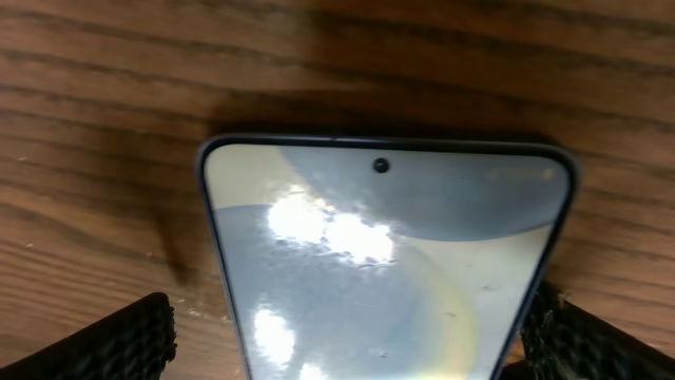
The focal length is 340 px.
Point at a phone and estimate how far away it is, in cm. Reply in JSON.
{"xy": [385, 236], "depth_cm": 7.9}
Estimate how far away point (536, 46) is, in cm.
6.0
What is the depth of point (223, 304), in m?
0.106
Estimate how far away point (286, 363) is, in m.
0.108
